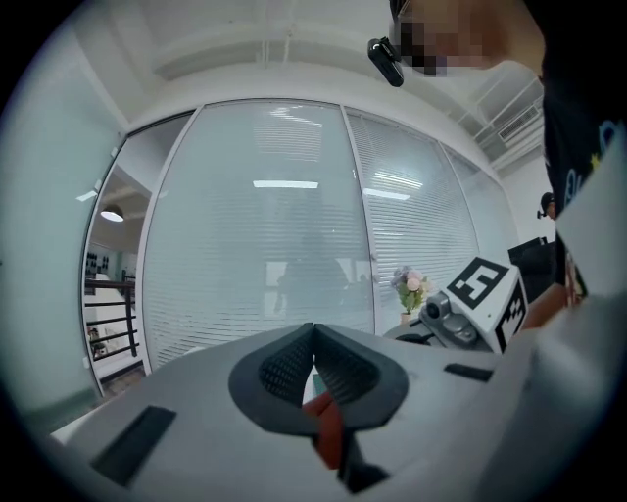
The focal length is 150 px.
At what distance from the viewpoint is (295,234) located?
0.624 meters

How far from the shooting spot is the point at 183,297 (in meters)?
0.499

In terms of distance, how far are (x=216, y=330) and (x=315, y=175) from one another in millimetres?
840

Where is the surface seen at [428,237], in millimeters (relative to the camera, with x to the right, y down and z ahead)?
(676, -79, 736)

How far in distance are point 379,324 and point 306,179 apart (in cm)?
75.8

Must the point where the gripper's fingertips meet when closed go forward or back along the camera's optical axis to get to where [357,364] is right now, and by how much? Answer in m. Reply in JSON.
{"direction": "back", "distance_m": 0.046}

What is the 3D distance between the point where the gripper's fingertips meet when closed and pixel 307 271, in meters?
0.496

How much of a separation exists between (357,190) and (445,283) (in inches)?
29.91

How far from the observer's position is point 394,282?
1.845ft

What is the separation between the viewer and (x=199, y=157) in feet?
2.011

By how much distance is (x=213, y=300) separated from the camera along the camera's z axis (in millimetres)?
523

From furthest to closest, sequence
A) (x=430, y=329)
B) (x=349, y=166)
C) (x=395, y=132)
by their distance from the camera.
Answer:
(x=395, y=132), (x=349, y=166), (x=430, y=329)

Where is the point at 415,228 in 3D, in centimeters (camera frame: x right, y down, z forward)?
(57.7, -12.6, 72.9)

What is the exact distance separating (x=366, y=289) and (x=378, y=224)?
1.067 ft

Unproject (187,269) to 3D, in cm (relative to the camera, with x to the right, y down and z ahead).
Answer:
(-54.1, 7.7, 52.3)

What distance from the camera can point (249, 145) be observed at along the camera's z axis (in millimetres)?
672

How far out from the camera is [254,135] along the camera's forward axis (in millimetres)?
689

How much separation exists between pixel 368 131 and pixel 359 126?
0.077 m

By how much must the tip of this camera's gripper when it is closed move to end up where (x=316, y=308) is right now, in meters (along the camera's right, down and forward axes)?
(0.007, 0.181, 0.473)

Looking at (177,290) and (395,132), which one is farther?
(395,132)

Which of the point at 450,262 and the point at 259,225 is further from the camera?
the point at 450,262

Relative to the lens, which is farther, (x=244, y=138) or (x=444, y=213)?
(x=444, y=213)

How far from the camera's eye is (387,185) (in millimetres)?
752

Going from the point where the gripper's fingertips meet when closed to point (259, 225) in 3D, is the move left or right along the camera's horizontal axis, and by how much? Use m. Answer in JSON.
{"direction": "left", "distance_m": 0.239}

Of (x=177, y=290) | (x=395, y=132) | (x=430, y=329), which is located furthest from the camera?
(x=395, y=132)

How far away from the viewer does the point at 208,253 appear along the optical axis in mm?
552

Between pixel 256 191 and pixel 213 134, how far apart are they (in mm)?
548
